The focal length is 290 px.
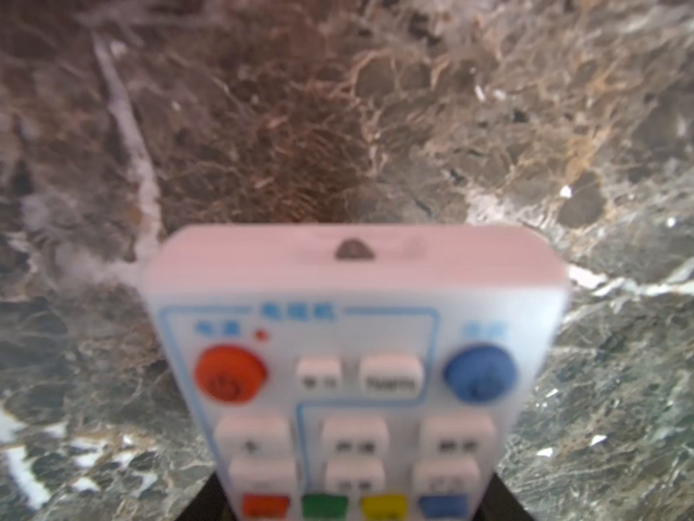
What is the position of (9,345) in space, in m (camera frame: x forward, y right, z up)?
(0.074, -0.084, -0.020)

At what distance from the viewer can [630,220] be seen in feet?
0.31

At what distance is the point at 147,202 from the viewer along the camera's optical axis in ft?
0.22

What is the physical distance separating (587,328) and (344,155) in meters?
0.11

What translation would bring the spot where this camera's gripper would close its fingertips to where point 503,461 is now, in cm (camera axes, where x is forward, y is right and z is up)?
(3.8, 7.0, -3.6)

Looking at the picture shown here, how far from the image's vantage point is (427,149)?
0.239ft

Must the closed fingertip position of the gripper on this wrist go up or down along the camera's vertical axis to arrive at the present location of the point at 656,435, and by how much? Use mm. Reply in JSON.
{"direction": "down", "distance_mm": 35}

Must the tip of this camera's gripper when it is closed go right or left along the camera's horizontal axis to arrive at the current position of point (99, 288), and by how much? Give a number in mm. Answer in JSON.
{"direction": "left", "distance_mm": 61}

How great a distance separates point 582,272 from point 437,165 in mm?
66

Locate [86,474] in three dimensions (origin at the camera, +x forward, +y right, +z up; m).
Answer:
(0.095, -0.082, -0.063)

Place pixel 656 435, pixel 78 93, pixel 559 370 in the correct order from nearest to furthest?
pixel 78 93
pixel 559 370
pixel 656 435

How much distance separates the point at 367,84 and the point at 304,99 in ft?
0.05

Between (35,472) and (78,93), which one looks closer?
(78,93)

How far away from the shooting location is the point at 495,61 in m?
0.07

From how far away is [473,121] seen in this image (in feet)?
0.24

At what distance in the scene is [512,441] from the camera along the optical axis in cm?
12.8

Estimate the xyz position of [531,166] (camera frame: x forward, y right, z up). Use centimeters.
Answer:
(8.0, 5.1, 2.4)

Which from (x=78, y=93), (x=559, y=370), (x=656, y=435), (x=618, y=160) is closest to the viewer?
(x=78, y=93)

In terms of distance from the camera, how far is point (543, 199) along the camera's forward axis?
0.277 ft

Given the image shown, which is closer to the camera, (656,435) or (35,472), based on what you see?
(35,472)

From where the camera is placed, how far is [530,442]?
0.13 metres

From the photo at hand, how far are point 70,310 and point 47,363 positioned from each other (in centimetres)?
1.7

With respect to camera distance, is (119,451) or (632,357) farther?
(632,357)

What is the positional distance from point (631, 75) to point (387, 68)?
0.07 metres

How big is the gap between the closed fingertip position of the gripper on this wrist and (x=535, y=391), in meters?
0.08

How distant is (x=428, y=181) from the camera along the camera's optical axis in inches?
3.01
